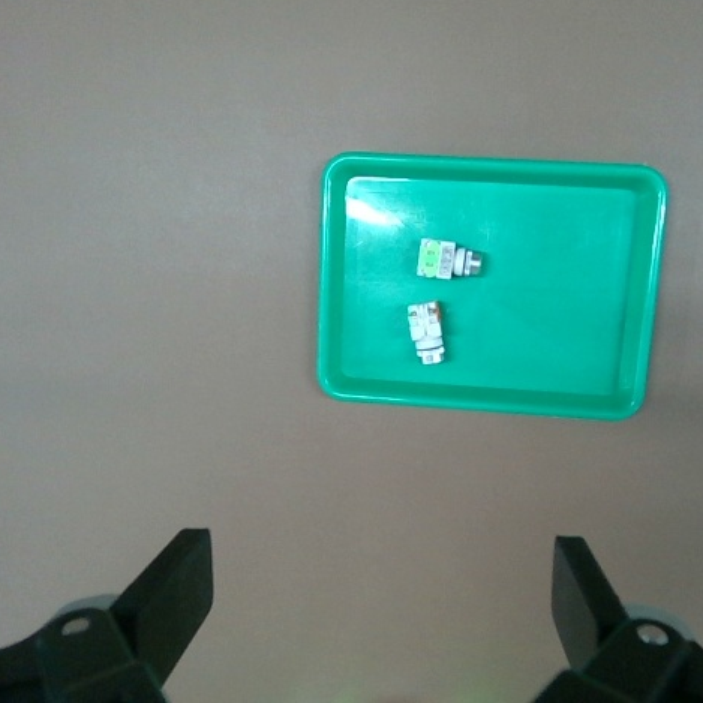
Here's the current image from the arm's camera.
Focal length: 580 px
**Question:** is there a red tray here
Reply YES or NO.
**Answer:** NO

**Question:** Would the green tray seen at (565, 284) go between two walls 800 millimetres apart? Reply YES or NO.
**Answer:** YES

